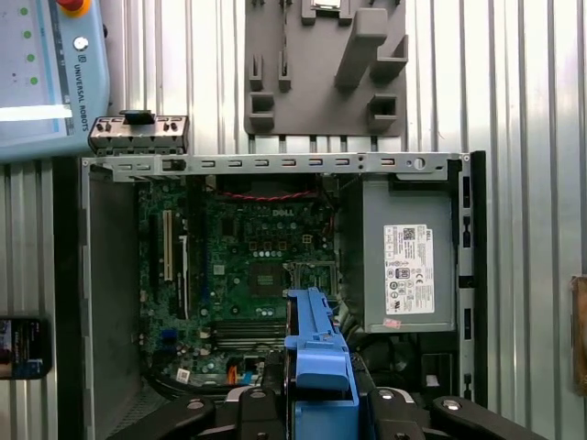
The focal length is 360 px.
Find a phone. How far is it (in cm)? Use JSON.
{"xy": [25, 336], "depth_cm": 45.3}
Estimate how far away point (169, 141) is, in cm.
33.8
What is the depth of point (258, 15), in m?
0.462
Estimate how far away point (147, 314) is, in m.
0.449
